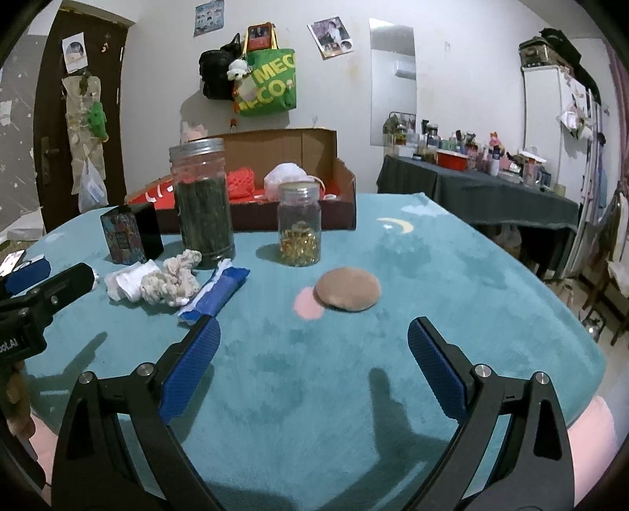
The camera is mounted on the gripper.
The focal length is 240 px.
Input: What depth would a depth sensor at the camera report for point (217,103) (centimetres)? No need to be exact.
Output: 120 centimeters
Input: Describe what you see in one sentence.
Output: An open gripper with blue pads faces a blue-green covered surface holding two jars, an open cardboard box and a few small items, in a white-walled room with a dark door, a mirror and a cluttered table behind.
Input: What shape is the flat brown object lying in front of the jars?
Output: It is a rounded oval.
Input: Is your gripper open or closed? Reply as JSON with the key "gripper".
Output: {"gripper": "open"}
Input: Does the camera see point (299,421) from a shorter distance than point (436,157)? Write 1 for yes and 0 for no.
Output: 1
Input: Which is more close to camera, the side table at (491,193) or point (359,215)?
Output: point (359,215)
